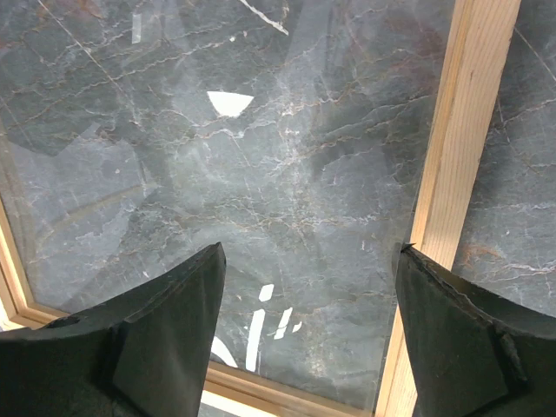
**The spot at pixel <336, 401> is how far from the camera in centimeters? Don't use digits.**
twenty-five centimetres

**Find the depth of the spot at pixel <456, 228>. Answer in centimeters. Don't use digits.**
sixteen centimetres

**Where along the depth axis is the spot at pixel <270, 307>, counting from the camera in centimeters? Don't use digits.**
twenty-four centimetres

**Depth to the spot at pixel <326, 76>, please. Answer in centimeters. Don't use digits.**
seventeen centimetres

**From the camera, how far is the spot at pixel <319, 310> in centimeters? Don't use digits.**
twenty-two centimetres

